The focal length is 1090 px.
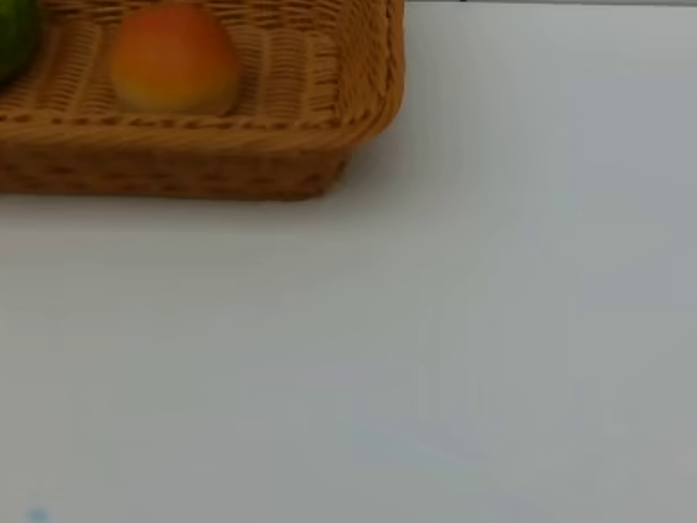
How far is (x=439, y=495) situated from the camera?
0.447 meters

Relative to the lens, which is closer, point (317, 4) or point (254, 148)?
point (254, 148)

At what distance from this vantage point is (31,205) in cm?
55.9

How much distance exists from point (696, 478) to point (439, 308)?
5.42 inches

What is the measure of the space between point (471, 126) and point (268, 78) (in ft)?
0.396

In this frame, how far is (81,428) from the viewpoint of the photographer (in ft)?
1.527

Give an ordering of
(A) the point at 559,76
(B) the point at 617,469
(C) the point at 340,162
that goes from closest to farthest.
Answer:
(B) the point at 617,469
(C) the point at 340,162
(A) the point at 559,76

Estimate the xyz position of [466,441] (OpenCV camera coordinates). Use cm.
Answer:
(5.0, 7.7, 46.6)

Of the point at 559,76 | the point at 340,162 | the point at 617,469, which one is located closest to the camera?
the point at 617,469

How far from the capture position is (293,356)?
0.495m

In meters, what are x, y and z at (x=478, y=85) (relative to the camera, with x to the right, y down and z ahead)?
(0.076, -0.103, 0.641)

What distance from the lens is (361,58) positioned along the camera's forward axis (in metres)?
0.595

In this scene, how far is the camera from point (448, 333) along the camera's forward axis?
0.508 m

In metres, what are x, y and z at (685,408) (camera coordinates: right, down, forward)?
(0.148, 0.065, 0.481)

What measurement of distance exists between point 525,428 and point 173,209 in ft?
0.699

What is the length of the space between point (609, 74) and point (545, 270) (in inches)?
6.75

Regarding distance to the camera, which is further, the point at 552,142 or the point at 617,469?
the point at 552,142

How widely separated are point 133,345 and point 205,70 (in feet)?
0.510

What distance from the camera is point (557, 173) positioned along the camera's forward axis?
589 mm

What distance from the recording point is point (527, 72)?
0.651 m

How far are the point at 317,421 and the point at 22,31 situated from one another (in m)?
0.282

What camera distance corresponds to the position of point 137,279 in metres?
0.526

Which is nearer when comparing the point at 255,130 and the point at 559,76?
the point at 255,130
